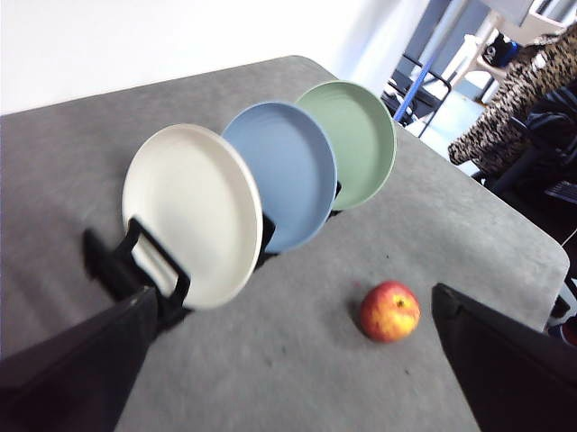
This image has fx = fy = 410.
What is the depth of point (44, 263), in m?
0.487
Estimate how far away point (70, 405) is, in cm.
8.8
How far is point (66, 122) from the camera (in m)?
0.651
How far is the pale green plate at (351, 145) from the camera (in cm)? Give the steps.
Physical size ≈ 18.7 cm
Opposite edges: (333, 81), (373, 195)
Size in pixels = √((373 - 333)² + (195 - 81)²) = 121 px
Depth = focal length · physical size / size in pixels = 410 · 18.7 / 121 = 63.4 cm
